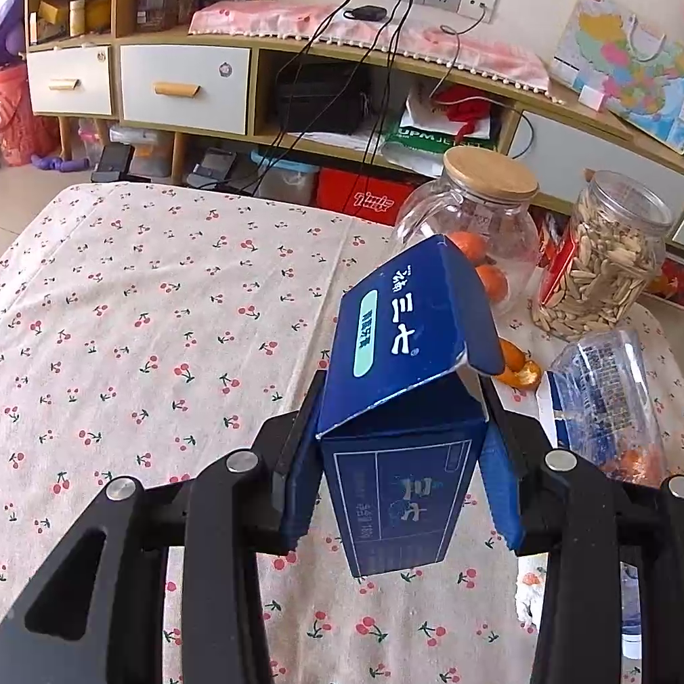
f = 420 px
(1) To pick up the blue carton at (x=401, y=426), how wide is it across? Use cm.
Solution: 3.8 cm
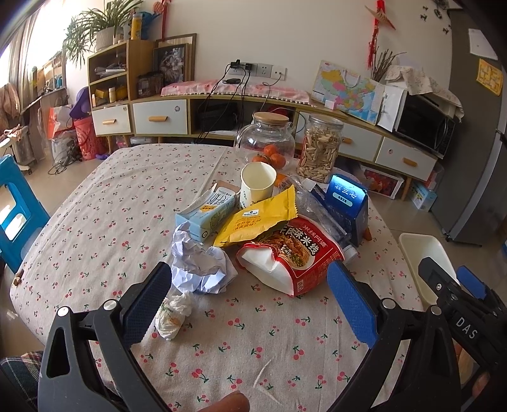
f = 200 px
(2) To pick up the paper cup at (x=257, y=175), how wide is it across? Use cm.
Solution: 4.6 cm
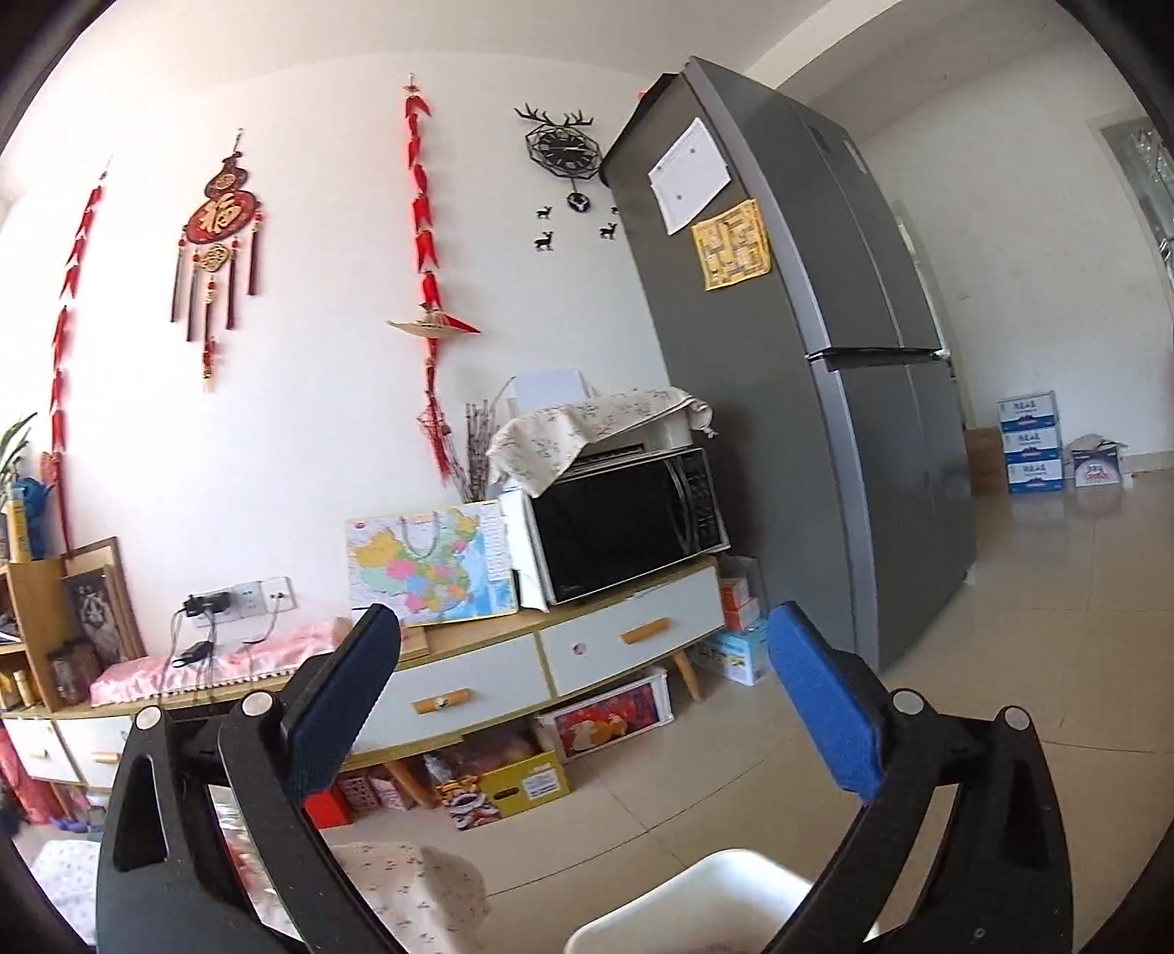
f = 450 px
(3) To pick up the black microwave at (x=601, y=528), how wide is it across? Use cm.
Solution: 25.4 cm
